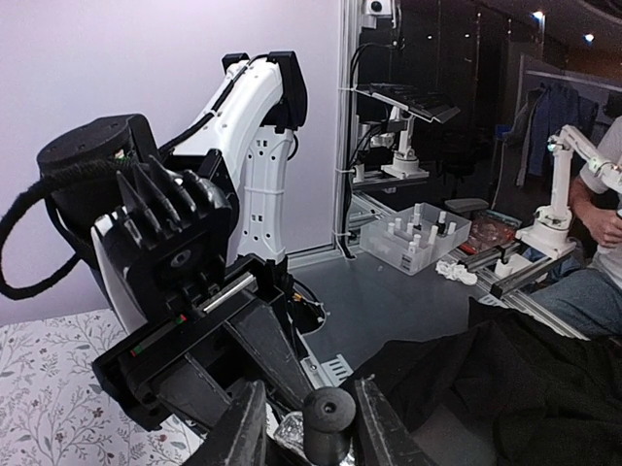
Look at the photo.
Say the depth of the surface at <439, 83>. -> About 3.288 metres
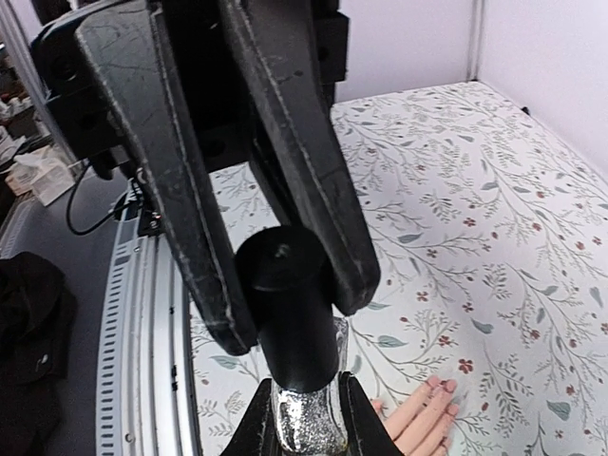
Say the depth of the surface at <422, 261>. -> About 0.369 metres
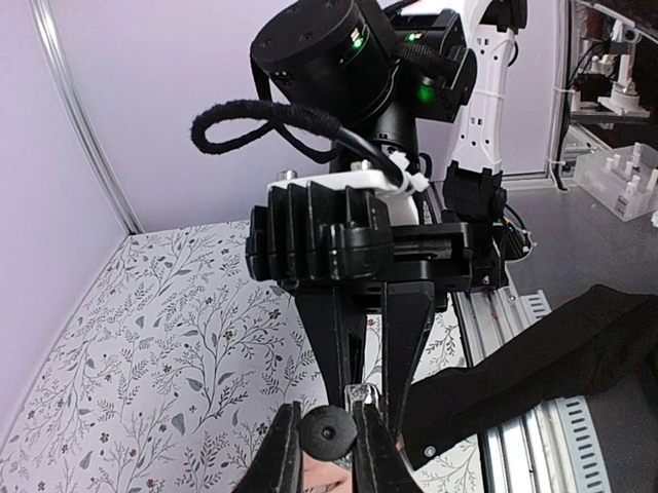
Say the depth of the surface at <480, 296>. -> About 0.456 metres
